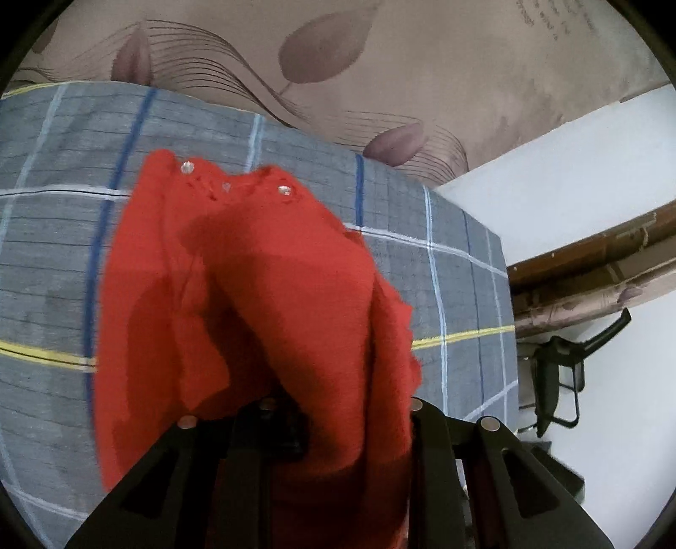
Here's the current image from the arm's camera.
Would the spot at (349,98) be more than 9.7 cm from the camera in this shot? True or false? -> True.
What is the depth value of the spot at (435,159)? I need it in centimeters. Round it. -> 27 cm.
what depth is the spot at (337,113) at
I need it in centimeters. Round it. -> 20 cm.
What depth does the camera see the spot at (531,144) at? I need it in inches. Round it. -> 8 in.
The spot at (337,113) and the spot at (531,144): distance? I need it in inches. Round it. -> 9 in.
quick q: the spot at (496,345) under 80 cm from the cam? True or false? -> True.
